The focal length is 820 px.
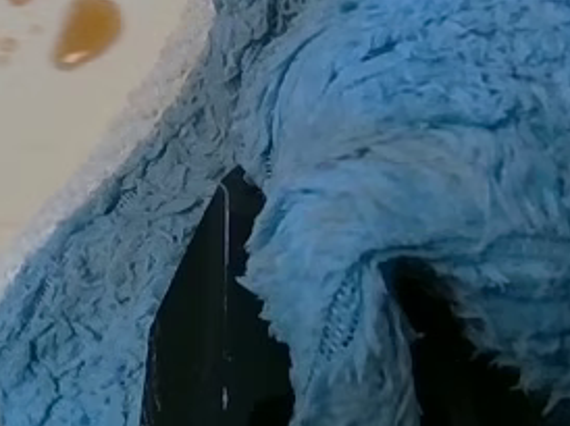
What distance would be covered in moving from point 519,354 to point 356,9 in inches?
1.62

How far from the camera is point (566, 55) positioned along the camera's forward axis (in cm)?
8.5

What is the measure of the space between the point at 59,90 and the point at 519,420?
0.11 meters

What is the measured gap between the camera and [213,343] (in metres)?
0.09

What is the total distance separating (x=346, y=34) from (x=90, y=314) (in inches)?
1.84

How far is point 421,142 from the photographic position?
85 millimetres

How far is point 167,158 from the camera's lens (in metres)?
0.10

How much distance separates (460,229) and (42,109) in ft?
0.33

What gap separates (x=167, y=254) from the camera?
0.10m

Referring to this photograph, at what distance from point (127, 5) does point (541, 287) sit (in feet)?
0.34

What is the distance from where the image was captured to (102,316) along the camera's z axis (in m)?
0.10

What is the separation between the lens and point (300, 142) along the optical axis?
0.301ft

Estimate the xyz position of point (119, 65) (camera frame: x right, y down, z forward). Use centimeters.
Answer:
(-3.2, -2.8, 15.3)

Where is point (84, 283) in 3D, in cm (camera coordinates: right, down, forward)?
(-2.5, 0.9, 10.3)

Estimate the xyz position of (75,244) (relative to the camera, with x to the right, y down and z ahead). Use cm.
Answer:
(-2.6, 0.4, 10.2)

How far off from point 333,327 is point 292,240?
0.033 ft

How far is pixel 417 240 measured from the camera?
0.08 m

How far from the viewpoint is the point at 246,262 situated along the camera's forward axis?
92 millimetres
